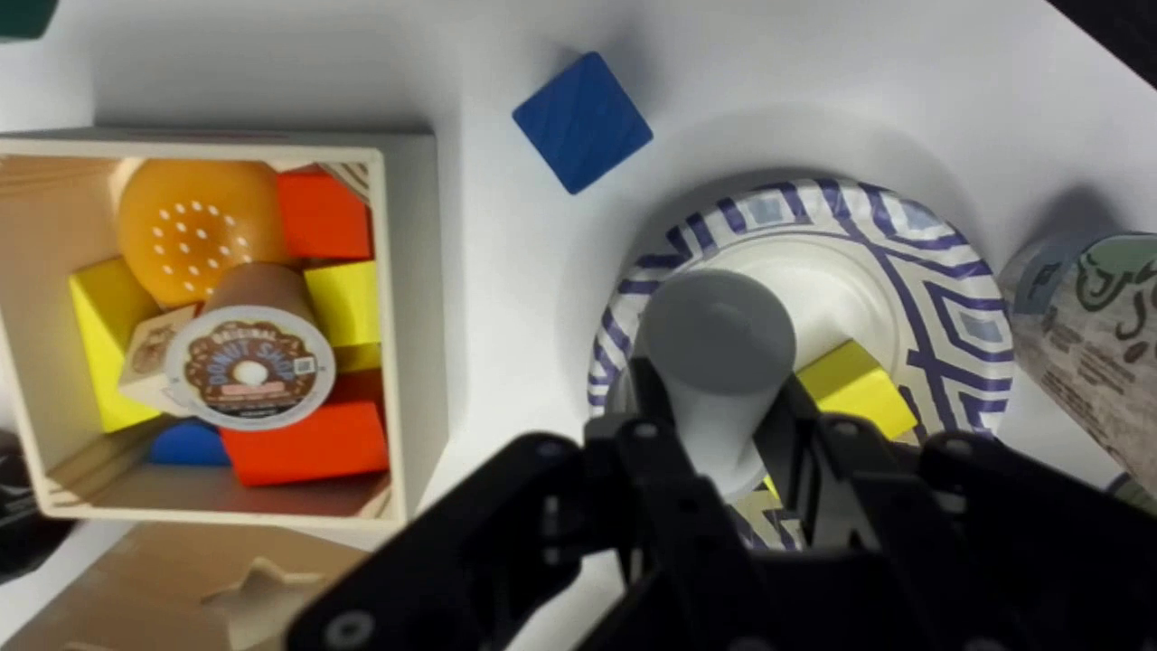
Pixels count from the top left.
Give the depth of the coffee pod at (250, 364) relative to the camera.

I'd say 21.9 cm.

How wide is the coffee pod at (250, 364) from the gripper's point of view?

That'd be about 4.9 cm.

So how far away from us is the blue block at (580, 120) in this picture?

Around 19.0 cm.

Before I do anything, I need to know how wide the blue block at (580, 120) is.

3.0 cm, roughly.

